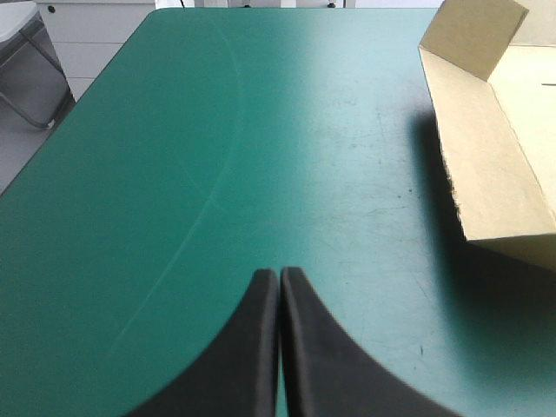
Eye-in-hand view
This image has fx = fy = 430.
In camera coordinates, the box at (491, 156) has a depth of 0.366 meters.
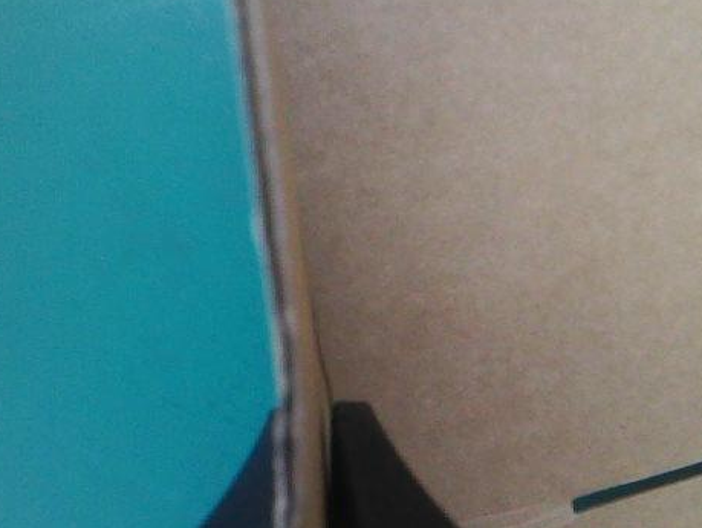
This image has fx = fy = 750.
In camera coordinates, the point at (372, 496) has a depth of 0.088 meters.
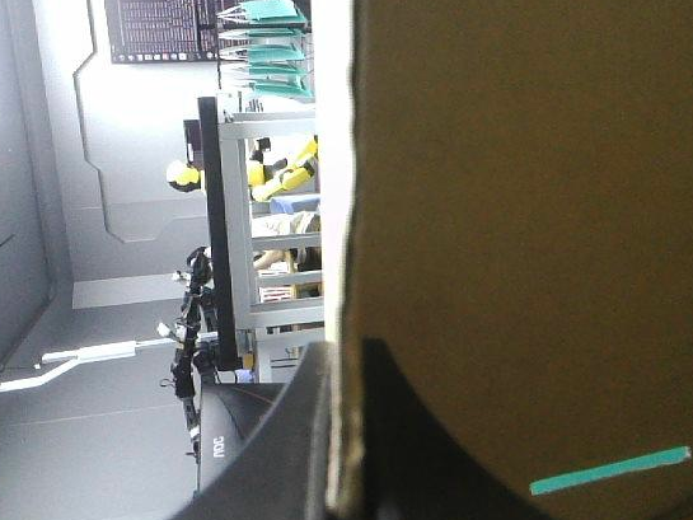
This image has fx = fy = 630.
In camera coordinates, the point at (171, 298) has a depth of 5.337 meters.
